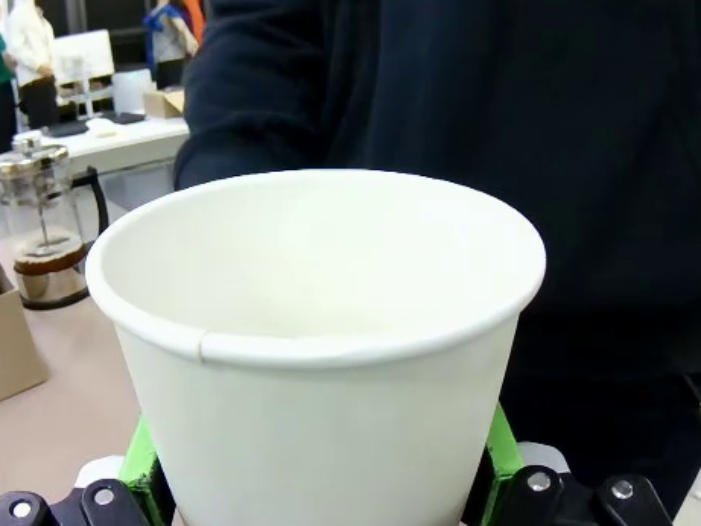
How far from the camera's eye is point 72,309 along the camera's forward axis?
54.8 cm

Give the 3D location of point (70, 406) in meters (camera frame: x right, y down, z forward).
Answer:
(-0.223, 0.117, 0.397)

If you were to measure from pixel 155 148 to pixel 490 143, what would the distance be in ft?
4.678

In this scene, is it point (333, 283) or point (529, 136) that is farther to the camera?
point (529, 136)

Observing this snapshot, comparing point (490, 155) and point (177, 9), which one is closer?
point (490, 155)

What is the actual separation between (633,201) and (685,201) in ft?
0.091

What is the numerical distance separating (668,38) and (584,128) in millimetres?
62

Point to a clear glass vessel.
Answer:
(40, 210)

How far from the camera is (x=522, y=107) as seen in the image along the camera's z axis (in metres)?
0.257

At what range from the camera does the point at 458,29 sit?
0.255 meters

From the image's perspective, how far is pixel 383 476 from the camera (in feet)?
0.274

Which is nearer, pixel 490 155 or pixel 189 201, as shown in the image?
pixel 189 201

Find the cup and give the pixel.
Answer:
(320, 341)

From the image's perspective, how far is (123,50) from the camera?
589.1 cm

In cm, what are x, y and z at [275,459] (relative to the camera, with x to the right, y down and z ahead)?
(-1.1, 3.0, 7.9)

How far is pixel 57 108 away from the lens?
3.631m

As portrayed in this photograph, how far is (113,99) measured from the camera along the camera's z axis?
184.83 inches

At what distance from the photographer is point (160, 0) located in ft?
16.189

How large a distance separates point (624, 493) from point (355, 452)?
54 millimetres
